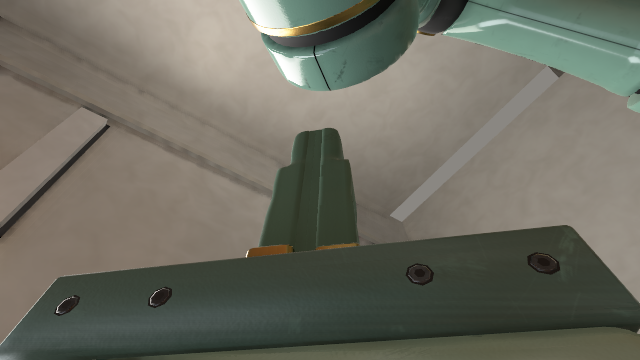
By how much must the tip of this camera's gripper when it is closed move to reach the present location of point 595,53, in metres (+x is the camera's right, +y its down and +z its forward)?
(0.258, -0.104, 0.152)

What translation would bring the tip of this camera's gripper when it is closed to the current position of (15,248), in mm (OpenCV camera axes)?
(-2297, 531, 2299)

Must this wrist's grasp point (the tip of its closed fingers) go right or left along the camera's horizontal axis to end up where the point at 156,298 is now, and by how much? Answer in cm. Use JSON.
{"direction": "left", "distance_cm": 3.2}

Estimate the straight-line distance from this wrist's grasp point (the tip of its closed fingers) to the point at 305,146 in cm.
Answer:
2.0

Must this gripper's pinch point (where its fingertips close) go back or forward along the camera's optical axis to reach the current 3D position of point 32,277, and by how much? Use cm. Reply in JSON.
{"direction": "forward", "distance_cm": 223.3}

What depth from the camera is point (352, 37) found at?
0.438 feet

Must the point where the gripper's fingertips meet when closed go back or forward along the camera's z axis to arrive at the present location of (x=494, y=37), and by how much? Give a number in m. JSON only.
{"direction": "forward", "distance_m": 0.192}

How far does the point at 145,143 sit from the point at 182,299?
460.3 centimetres

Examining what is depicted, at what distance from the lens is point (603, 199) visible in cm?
412.0

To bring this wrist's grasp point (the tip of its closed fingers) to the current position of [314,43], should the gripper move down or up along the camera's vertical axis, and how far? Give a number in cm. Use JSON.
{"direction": "up", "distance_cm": 4.3}

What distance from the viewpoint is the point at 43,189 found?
2878 mm

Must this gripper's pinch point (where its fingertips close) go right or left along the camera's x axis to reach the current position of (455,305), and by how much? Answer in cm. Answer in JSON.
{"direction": "right", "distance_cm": 2.2}

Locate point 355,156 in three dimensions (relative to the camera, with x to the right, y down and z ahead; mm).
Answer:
(635, -421, 5816)

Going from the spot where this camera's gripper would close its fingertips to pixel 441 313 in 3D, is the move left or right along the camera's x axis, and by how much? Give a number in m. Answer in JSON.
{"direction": "right", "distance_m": 0.019}

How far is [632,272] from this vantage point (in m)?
3.580

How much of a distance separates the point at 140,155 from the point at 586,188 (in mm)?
5744

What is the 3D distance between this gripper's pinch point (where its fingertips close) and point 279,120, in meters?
5.274

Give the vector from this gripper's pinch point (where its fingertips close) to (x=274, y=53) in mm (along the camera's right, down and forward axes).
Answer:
(-21, -45, 1)

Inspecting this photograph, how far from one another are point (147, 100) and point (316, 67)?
537.5 cm

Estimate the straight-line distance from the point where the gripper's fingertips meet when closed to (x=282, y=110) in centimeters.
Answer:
520.0
